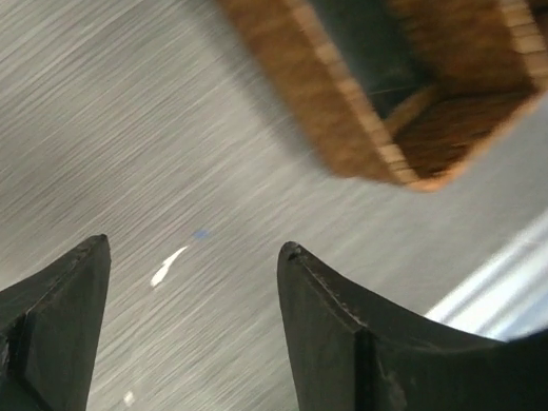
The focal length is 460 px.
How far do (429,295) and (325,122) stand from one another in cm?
17.5

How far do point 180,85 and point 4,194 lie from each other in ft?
0.388

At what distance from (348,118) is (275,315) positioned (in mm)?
147

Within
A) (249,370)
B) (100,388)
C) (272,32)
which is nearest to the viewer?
(272,32)

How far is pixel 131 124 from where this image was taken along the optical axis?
255 millimetres

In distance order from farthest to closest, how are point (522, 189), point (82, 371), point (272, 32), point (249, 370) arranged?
point (522, 189), point (249, 370), point (272, 32), point (82, 371)

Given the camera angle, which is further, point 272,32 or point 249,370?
point 249,370

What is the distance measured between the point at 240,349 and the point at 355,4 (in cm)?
23.2

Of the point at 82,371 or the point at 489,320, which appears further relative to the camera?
the point at 489,320

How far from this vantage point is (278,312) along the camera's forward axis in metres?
0.313

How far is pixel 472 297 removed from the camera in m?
0.375

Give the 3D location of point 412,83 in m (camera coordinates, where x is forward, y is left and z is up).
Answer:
(0.314, -0.089, 0.080)

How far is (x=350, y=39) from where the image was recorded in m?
0.290

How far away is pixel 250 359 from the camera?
311mm

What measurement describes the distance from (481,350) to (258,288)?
263 mm

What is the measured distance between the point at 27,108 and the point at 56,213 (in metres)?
0.061

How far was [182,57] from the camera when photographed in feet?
0.854

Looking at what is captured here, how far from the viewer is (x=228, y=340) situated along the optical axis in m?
0.302

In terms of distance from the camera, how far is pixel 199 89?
0.877ft

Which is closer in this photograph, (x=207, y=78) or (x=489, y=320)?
(x=207, y=78)

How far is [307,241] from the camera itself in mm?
313

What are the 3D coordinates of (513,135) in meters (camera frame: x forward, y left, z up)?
(0.365, -0.174, 0.052)

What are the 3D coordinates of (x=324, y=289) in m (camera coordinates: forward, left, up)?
(0.102, -0.010, -0.018)
